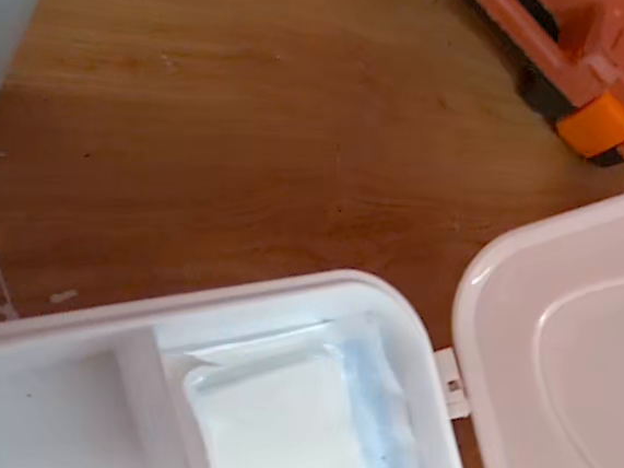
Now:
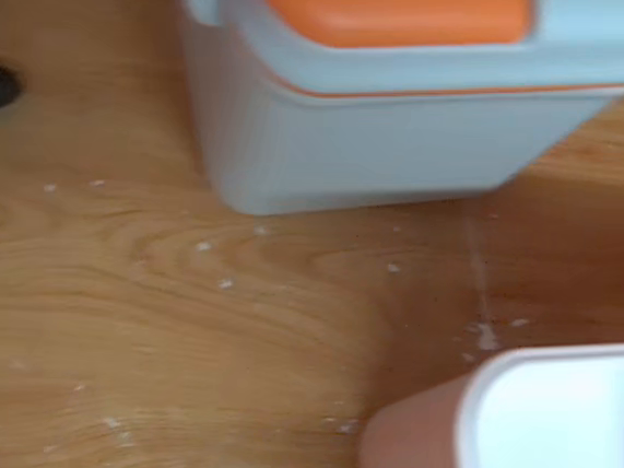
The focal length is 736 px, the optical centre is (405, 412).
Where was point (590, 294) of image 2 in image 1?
[165, 248]
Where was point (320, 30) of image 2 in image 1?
out of view
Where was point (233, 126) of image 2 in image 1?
out of view
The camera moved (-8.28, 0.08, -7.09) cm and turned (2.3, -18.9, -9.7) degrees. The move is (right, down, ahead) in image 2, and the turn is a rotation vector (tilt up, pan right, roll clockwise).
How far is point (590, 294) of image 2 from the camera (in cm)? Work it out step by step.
Match in image 1: (165, 248)
Lens distortion: small, but non-square pixels can throw off triangulation
Depth by eye ≈ 39.1 cm
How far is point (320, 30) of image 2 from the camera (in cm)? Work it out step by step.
Match in image 1: out of view, so can't triangulate
Depth by eye ≈ 19.1 cm
